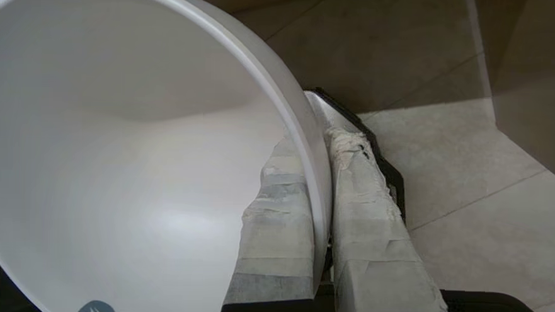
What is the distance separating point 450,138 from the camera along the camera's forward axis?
1.022m

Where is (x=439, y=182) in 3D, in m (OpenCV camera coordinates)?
(0.426, 0.070, 1.055)

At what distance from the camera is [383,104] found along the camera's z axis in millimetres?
1050

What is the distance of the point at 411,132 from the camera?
1.046 meters

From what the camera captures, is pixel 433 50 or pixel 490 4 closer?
pixel 490 4

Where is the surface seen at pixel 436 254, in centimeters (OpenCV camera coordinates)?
(43.6, 27.1, 109.8)

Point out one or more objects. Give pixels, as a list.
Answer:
- dish (120, 175)

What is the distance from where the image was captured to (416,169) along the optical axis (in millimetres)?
1065

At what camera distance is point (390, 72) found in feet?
3.370

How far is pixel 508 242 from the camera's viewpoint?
1037 mm

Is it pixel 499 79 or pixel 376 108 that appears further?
pixel 376 108

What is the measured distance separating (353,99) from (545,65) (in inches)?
23.24

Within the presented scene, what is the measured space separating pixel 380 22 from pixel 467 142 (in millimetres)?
371

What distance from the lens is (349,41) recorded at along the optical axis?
3.370 ft

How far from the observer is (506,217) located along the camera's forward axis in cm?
102.4

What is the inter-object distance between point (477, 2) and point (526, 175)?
1.442ft

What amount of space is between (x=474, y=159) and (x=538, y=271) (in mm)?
344
